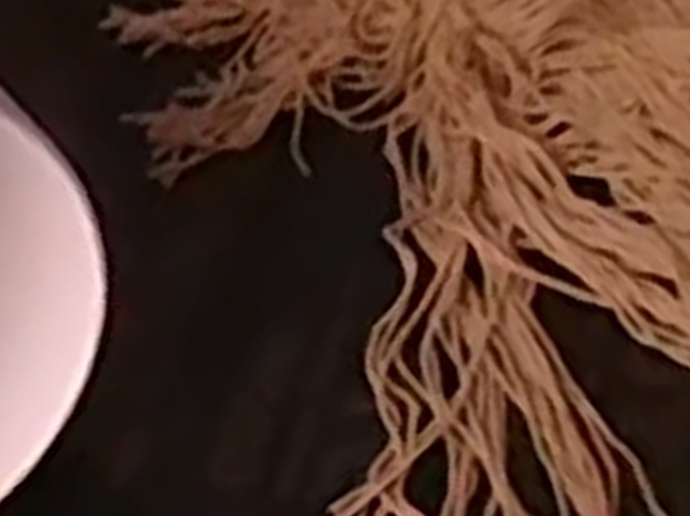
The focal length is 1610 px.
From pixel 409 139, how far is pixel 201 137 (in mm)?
78

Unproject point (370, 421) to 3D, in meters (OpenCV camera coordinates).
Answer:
(0.008, 0.049, 0.485)

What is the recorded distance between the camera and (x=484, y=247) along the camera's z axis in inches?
21.00

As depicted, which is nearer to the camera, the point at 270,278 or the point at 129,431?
the point at 129,431

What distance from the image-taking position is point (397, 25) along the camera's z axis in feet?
2.018

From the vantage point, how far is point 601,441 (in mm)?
468

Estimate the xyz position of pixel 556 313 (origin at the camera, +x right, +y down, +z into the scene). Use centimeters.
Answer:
(6.7, 1.8, 51.1)

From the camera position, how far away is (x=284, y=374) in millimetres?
504

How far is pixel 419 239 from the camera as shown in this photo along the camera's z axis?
1.795 ft

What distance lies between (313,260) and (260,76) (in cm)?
10.2

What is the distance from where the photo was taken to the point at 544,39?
59.7 cm

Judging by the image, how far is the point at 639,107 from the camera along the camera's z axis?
58.3 centimetres

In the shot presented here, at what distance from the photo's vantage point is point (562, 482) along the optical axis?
45.8 cm

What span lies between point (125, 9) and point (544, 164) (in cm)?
21.1

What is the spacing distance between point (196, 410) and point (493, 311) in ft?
0.326

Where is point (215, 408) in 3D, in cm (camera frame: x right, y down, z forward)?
(-4.0, 4.7, 49.7)

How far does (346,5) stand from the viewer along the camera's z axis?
62.7 centimetres

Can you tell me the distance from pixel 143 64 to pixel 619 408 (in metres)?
0.269

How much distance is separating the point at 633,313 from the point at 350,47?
0.171 metres
